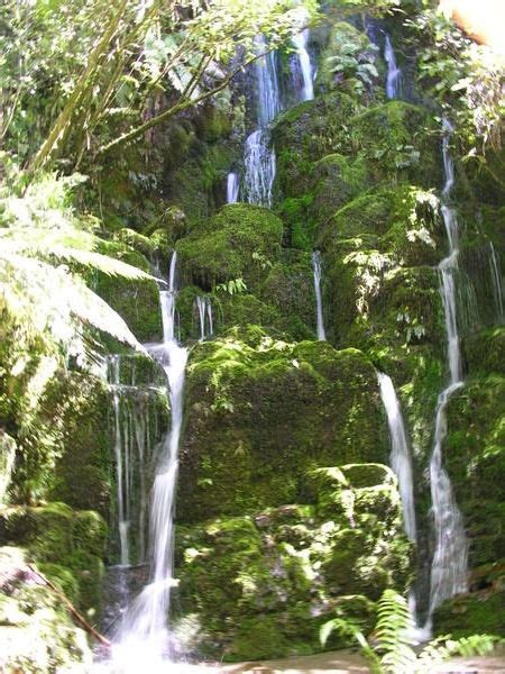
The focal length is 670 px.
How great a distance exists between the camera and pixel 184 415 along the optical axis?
7.46m

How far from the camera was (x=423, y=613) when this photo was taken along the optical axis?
621cm

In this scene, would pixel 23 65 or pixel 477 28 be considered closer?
pixel 477 28

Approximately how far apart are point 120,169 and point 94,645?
955cm

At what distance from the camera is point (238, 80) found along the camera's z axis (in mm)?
16359

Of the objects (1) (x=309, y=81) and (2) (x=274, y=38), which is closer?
(2) (x=274, y=38)

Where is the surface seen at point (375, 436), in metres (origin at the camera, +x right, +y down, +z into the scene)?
(1.37, 1.11, 7.47)

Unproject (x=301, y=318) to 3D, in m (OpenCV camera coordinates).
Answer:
(0.76, -0.29, 10.36)

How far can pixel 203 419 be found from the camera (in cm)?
717

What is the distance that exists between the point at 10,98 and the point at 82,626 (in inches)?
329

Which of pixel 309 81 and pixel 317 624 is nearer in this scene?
pixel 317 624

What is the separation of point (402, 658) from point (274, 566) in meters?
2.42

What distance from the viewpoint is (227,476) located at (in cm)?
704

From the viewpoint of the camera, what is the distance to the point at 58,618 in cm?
484

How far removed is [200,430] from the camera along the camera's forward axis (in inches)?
281

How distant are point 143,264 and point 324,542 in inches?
208

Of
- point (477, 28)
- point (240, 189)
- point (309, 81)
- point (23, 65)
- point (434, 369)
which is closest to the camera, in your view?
point (477, 28)

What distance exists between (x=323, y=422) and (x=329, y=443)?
230 mm

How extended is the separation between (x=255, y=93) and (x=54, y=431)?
11.8 metres

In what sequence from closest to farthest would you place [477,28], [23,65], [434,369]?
[477,28], [434,369], [23,65]

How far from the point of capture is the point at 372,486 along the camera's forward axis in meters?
6.51

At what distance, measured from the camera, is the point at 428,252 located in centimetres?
1003

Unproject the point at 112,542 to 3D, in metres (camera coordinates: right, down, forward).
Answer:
(-1.40, 2.05, 6.70)
